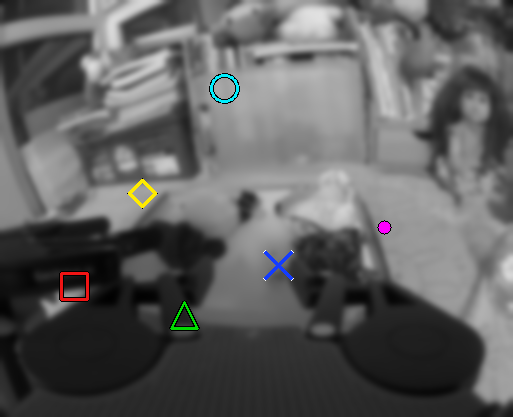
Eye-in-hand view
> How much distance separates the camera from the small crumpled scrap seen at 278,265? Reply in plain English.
24.7cm, roughly.
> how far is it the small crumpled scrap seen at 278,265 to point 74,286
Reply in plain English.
roughly 19.9cm
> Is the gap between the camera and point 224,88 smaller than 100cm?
Yes
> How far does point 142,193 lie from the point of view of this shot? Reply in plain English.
Roughly 47.8cm.
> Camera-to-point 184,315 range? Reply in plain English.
6.3cm, roughly.
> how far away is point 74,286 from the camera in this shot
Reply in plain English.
That's 8.2cm.
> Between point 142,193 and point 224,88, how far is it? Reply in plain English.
About 27.8cm.
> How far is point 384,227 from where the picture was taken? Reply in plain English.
Estimated at 27.7cm.
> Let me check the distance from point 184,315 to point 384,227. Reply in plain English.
It's about 28.7cm.
